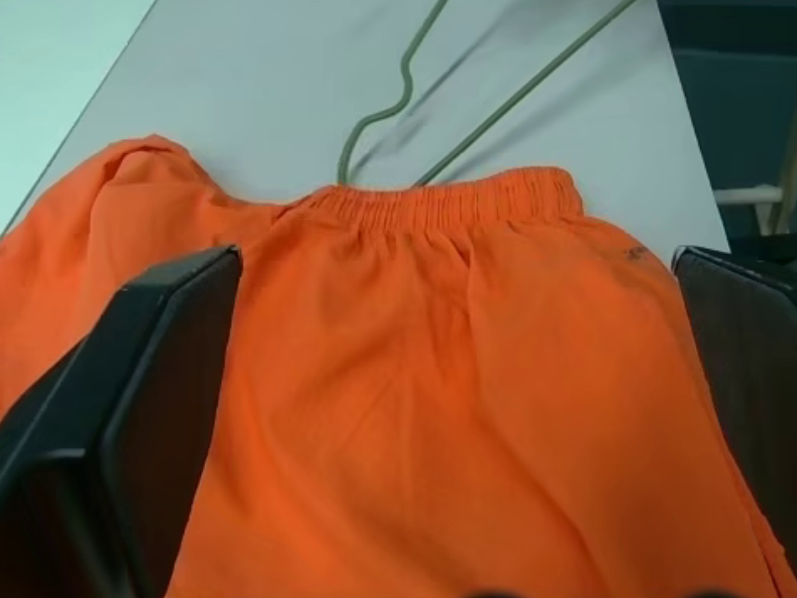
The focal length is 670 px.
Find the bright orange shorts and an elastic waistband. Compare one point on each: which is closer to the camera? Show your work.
Bright orange shorts: at (465, 410), depth ≈ 23.2 cm
Elastic waistband: at (520, 195), depth ≈ 28.6 cm
Comparison: 23.2 < 28.6
Closer: bright orange shorts
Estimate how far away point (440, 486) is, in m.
0.215
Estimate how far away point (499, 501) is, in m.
0.207
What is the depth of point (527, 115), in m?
0.343
